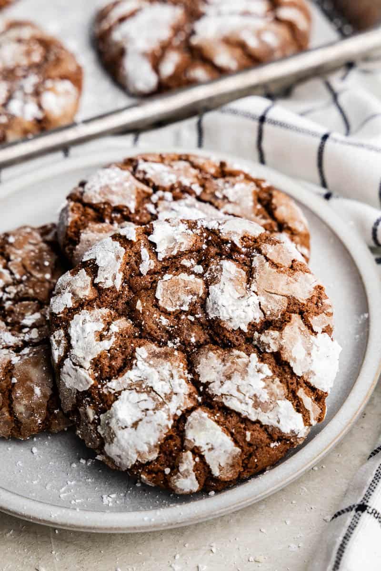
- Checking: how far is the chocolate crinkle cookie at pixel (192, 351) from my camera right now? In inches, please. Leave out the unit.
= 10.6
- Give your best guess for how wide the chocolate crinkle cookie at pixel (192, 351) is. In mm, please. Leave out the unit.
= 83
